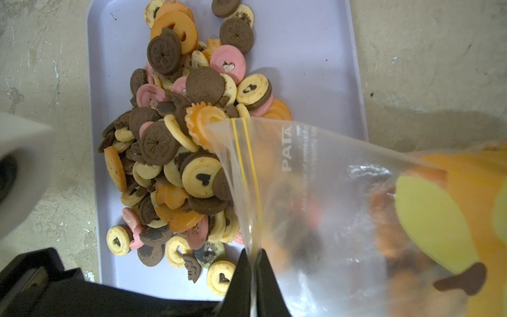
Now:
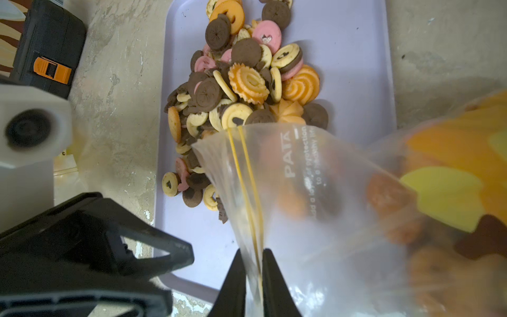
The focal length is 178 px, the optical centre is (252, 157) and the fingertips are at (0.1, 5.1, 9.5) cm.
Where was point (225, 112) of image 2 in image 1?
[186, 168]
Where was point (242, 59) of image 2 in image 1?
[200, 93]
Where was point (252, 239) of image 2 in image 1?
out of view
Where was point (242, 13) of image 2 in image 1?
[194, 30]
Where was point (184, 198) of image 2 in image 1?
[140, 256]
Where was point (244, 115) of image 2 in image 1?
[211, 171]
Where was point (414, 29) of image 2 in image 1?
[380, 66]
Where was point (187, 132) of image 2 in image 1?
[135, 181]
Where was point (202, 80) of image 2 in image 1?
[149, 120]
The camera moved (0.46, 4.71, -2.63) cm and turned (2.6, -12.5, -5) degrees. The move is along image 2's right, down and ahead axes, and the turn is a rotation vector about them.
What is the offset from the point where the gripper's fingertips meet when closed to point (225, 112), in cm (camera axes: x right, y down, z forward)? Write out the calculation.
Match in image 1: (186, 168)
Lens distortion: small
Without the rotation = (186, 168) rotated by (-2.6, 12.5, 5) degrees = (226, 171)
Disparity in y = 171 - 112 = 59 px
Pixels from centre = 171 - 157 = 14 px
Depth = (focal length * move down - pixels from centre * move ahead) / disparity = (178 * 4.71 - 14 * (-2.63)) / 59 = (838.38 - (-36.82)) / 59 = 875.2 / 59 = 14.8 cm
Right of the camera ≈ -2.2 cm
Down from the camera ≈ -3.5 cm
From the fingertips = (right, down, depth) - fingertips = (-2.2, -3.5, 14.8) - (0.1, 5.1, 9.5) = (-2.3, -8.6, 5.3) cm
Would the fingertips close on that exact spot? no
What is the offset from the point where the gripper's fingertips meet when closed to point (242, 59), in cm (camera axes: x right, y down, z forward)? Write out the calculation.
Match in image 1: (200, 93)
Lens distortion: small, but non-square pixels can throw off triangulation
Estimated depth ≈ 17.6 cm
Right of the camera ≈ -1.0 cm
Down from the camera ≈ -9.0 cm
From the fingertips = (right, down, depth) - fingertips = (-1.0, -9.0, 17.6) - (0.1, 5.1, 9.5) = (-1.1, -14.1, 8.1) cm
Would the fingertips close on that exact spot? no
